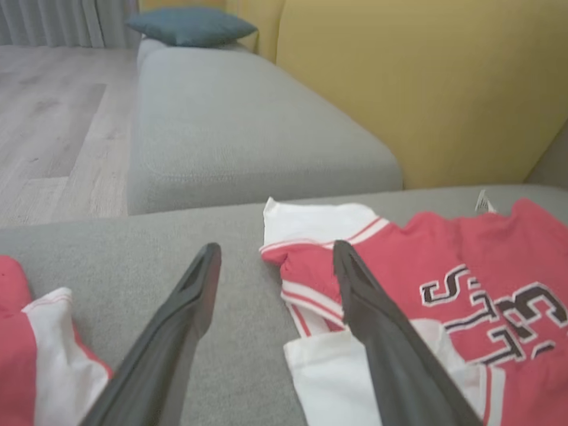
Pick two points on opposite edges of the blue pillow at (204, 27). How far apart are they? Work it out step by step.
Physical size: about 64.4 cm
Opposite edges: (126, 24), (256, 29)
Size in the image = sqrt((256 - 126)^2 + (29 - 24)^2) = 130 px
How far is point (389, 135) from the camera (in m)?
0.72
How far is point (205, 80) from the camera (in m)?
0.82
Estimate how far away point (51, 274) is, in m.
0.25
